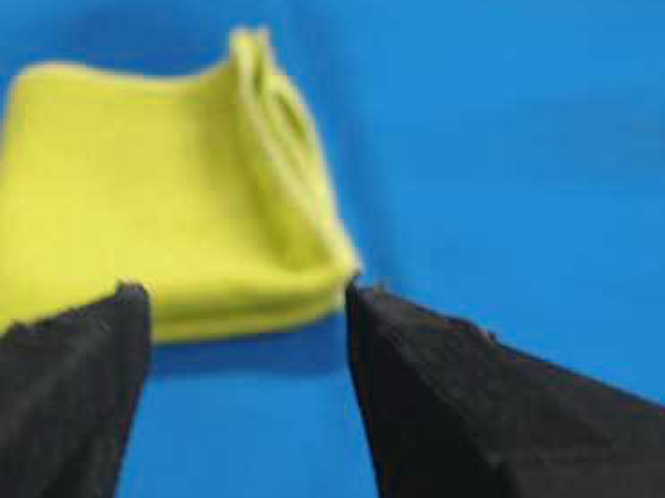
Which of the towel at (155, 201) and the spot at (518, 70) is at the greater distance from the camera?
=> The spot at (518, 70), by depth.
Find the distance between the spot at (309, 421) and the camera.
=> Looks like 39.2 cm.
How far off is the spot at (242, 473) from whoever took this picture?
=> Around 37.9 cm.
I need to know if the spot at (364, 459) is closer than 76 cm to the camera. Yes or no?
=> yes
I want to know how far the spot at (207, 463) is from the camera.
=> About 38.2 cm.
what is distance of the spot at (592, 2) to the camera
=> I'd say 52.9 cm.
